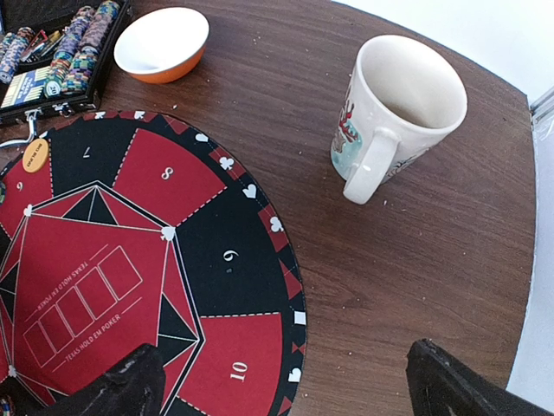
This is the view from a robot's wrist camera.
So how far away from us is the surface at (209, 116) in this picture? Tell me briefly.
The surface at (209, 116) sits about 32cm away.

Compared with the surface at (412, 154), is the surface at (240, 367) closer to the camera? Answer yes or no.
No

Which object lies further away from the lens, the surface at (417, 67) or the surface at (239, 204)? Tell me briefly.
Probably the surface at (239, 204).

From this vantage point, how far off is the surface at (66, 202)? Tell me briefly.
I'd say 28cm.

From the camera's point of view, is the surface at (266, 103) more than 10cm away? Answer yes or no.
Yes

